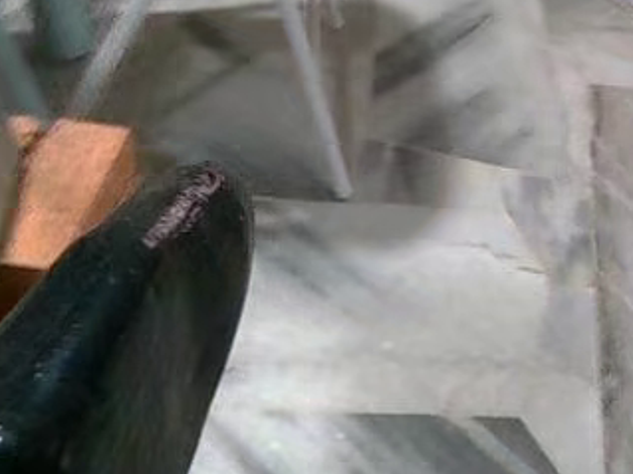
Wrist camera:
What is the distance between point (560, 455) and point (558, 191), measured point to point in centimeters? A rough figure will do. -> Around 41 cm.
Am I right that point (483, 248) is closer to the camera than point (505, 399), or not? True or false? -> False.
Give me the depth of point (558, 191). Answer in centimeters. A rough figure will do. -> Around 115 cm.
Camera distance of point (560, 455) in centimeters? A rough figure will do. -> Around 89 cm.
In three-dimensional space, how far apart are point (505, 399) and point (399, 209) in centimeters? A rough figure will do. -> Around 31 cm.
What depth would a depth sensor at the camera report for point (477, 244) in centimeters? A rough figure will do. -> Around 108 cm.
